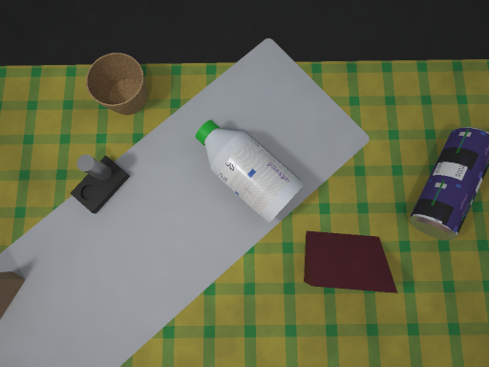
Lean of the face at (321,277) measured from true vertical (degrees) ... 49°
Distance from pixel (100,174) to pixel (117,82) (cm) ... 13.9 cm
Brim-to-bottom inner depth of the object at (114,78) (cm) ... 4.7 cm
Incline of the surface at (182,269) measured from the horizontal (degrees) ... 0°
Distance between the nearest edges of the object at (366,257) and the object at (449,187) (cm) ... 4.1 cm
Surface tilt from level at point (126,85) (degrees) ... 0°
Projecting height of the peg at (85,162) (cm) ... 5.0 cm
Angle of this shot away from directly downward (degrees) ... 11°
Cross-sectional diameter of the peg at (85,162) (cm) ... 2.0 cm
